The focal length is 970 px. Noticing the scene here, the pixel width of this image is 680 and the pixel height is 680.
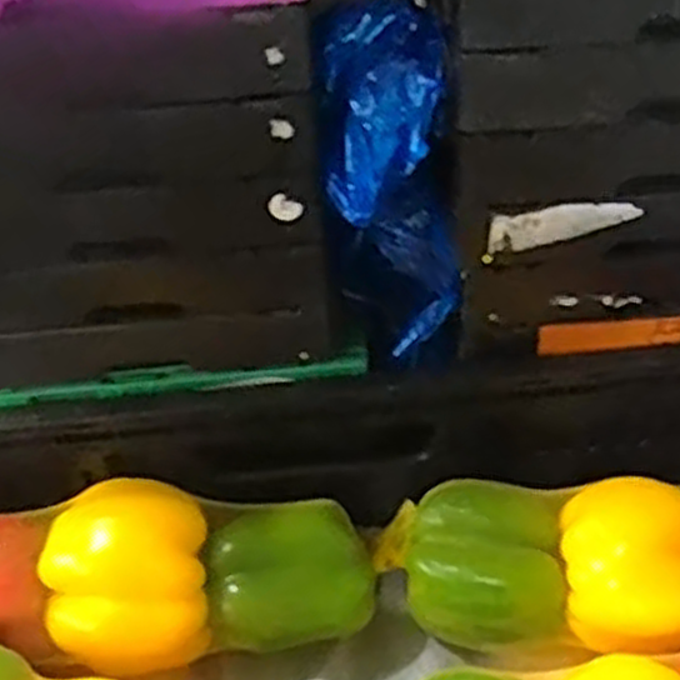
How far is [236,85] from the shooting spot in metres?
0.425

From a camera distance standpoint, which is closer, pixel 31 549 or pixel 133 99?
pixel 133 99

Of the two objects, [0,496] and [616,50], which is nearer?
[616,50]

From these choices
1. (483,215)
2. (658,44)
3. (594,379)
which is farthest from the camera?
(594,379)

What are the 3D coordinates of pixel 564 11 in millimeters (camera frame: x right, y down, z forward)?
(96, -140, 413)

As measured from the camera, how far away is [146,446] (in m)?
0.537

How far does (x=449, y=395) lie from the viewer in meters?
0.535

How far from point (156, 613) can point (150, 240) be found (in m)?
0.188

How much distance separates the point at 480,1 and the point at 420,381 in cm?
20.7

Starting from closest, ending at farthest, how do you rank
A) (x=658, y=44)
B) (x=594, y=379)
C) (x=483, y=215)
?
(x=658, y=44), (x=483, y=215), (x=594, y=379)

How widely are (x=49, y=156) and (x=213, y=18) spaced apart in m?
0.101

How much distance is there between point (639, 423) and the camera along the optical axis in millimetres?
557

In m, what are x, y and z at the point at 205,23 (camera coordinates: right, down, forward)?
(-0.055, -0.131, 0.406)

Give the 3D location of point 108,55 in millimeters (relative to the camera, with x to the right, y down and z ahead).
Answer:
(-97, -119, 413)

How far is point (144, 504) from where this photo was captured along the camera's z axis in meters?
0.506

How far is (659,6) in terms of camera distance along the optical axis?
0.412 m

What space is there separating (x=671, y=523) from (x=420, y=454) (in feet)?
0.473

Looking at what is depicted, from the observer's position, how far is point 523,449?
56.9 cm

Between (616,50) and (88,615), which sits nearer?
(616,50)

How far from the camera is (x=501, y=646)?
0.524 meters

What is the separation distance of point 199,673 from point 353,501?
0.425ft

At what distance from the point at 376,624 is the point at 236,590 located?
0.107 m

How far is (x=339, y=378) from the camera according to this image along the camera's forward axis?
0.532 meters
